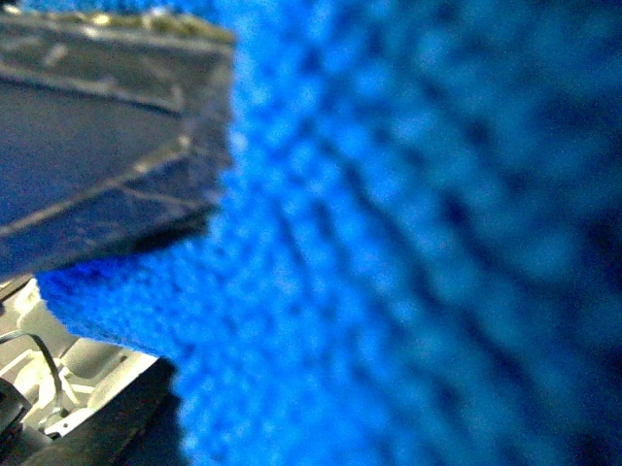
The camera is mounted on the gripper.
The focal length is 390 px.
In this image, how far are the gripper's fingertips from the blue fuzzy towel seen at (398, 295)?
56 millimetres
